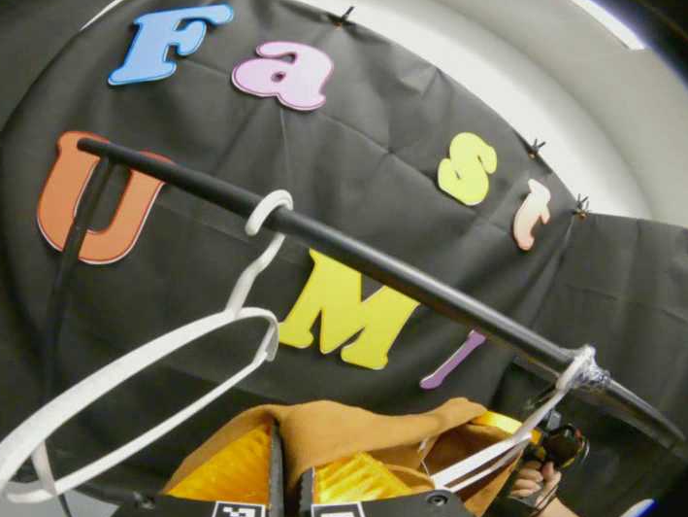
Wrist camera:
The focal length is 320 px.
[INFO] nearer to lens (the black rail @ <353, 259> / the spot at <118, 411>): the black rail @ <353, 259>
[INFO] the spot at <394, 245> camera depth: 0.693 m
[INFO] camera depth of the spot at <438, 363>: 0.792 m
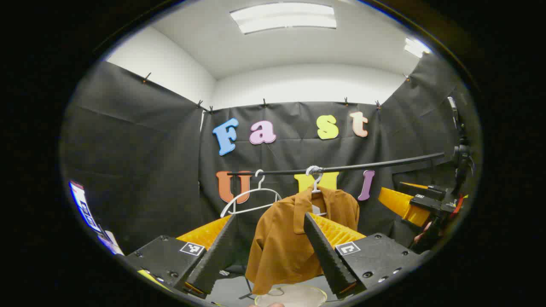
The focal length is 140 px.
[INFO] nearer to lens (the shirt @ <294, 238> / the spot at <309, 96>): the shirt @ <294, 238>
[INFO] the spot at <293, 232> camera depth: 0.329 m
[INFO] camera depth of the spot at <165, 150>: 0.717 m
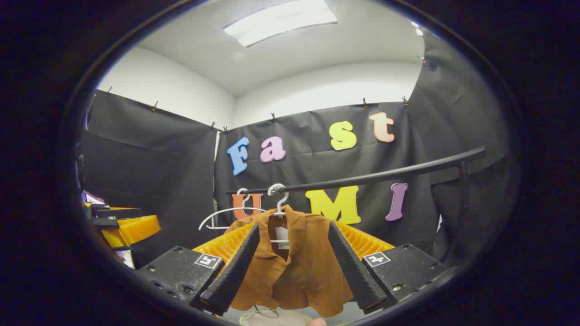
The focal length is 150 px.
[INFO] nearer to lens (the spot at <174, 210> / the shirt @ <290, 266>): the shirt @ <290, 266>
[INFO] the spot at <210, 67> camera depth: 1.357 m
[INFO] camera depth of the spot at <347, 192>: 0.869 m
